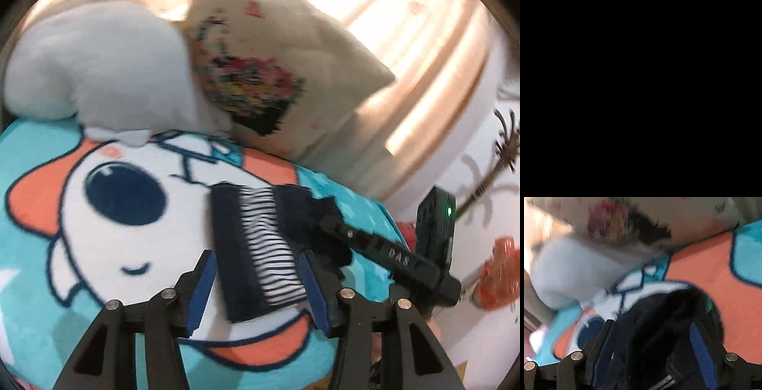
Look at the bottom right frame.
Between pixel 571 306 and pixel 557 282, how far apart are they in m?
0.14

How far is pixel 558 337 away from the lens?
443 millimetres

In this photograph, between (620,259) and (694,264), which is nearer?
(694,264)

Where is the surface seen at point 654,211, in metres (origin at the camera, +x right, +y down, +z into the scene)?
(0.017, -0.128, 0.241)

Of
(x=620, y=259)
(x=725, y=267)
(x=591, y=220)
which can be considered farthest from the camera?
(x=620, y=259)

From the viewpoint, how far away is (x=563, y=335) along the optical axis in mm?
430

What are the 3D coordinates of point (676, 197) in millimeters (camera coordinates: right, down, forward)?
(48, -140, 215)

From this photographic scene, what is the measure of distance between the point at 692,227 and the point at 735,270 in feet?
0.35

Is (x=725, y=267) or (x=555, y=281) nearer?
(x=725, y=267)

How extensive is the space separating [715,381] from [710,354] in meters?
0.02

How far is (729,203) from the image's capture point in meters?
0.24

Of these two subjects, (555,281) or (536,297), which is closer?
(555,281)

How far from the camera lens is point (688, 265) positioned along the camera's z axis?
0.29 meters

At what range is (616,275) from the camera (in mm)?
389

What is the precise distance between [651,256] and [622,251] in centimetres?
6.6

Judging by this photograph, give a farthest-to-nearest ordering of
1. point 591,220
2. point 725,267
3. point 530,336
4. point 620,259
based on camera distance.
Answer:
point 530,336 → point 620,259 → point 591,220 → point 725,267

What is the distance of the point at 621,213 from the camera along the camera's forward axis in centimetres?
24.9

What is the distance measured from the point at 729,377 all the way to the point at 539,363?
54.2 centimetres

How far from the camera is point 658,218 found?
253 mm

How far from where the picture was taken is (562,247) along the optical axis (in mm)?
366

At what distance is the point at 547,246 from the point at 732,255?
0.45 m

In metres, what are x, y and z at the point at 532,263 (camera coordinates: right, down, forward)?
(-0.360, -0.087, 0.460)

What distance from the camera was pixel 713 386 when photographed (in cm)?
6.3
